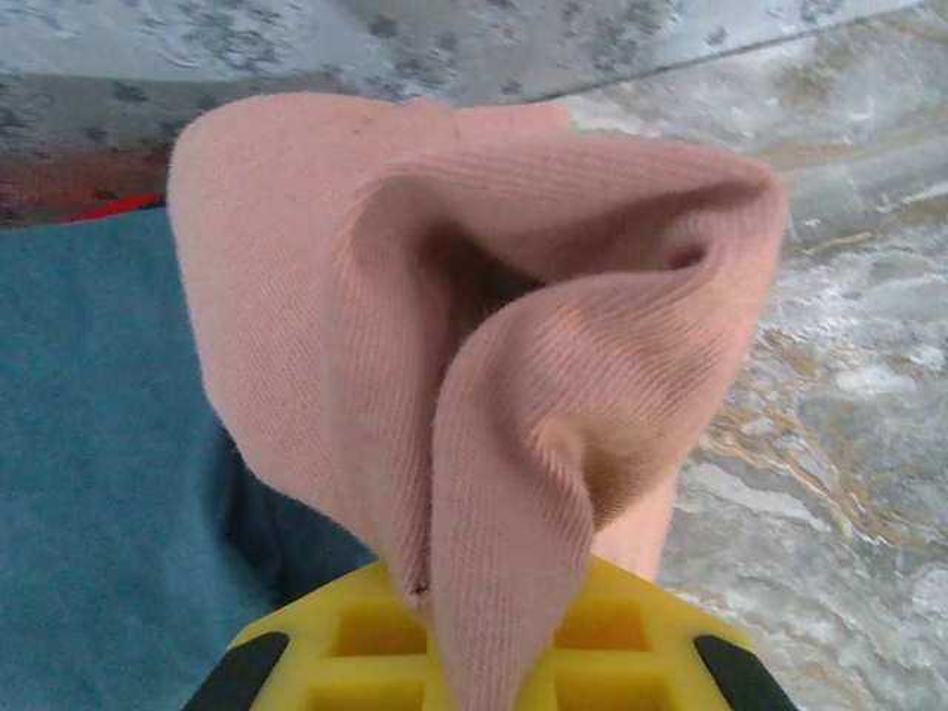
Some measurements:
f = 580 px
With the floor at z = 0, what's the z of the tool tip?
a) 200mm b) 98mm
a)
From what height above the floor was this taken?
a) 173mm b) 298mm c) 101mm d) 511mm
b)
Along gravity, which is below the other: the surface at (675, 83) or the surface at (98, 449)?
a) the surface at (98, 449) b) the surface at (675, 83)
b)
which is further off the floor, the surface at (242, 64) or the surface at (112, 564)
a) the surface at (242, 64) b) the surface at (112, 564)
b)
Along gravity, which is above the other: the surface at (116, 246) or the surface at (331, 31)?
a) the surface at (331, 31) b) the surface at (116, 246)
b)
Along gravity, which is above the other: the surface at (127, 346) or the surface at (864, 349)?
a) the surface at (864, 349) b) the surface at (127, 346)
b)
